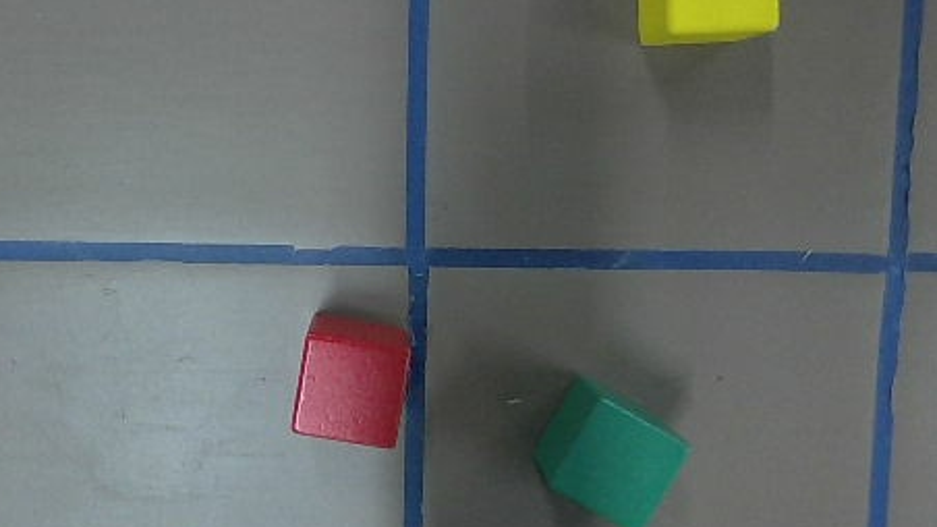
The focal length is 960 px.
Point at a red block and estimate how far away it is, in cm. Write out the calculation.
Location: (357, 359)
Endpoints: (343, 441), (363, 323)
Apparent size = sqrt((363 - 343)**2 + (441 - 323)**2) = 120 px
Physical size ~ 5.8 cm
Distance = focal length * physical size / apparent size = 960 * 5.8 / 120 = 46.4 cm
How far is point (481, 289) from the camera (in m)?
0.490
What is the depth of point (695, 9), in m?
0.426
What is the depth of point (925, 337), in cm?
48.7
